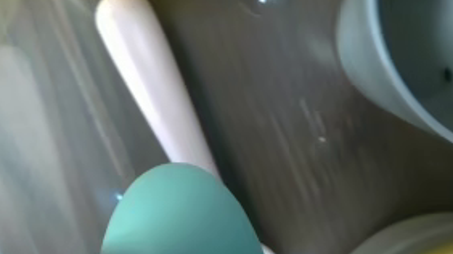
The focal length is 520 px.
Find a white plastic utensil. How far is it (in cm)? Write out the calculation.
Location: (134, 39)
Edge pixels: (134, 96), (180, 76)
Apparent span = sqrt((180 - 134)**2 + (96 - 76)**2) = 50 px
Actual span ~ 1.9 cm
Depth = focal length * actual span / apparent span = 520 * 1.9 / 50 = 19.8 cm
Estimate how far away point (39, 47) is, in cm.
21.1
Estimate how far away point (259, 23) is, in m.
0.20
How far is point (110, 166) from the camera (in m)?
0.21
